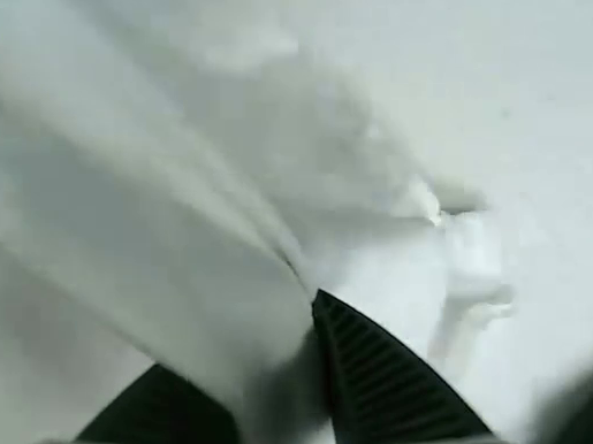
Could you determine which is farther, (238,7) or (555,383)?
(555,383)

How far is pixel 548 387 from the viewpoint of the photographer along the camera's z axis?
10.43 inches

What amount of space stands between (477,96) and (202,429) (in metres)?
0.221

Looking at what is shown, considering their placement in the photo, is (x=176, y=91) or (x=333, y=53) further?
(x=333, y=53)

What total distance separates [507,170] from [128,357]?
0.203 metres

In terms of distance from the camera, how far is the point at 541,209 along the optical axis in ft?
0.840

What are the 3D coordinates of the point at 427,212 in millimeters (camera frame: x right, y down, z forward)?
(58, -4, 228)

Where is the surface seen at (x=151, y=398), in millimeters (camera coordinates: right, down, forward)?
(-21, 26, 78)

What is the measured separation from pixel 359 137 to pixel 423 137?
2.36 inches

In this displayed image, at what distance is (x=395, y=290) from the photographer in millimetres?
199

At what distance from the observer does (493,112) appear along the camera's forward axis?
24.9cm

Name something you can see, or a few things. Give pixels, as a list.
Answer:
- white shirt (156, 205)

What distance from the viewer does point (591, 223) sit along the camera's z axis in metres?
0.259

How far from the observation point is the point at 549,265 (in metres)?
0.259

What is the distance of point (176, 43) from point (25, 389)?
0.567 ft

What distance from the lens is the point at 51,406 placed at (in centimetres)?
24.7

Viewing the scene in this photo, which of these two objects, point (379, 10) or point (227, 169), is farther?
point (379, 10)

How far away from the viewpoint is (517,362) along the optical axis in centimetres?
26.3
